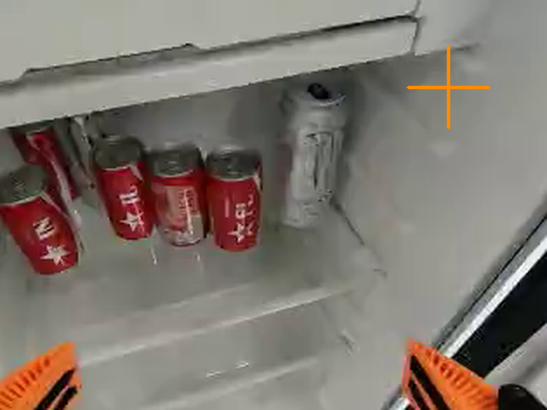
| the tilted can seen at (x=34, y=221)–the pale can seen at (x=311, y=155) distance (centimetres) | 27 |
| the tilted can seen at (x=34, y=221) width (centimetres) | 5 |
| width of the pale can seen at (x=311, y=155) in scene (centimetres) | 5 |
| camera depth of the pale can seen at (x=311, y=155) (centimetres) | 40 |
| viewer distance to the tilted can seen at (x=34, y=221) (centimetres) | 38 |
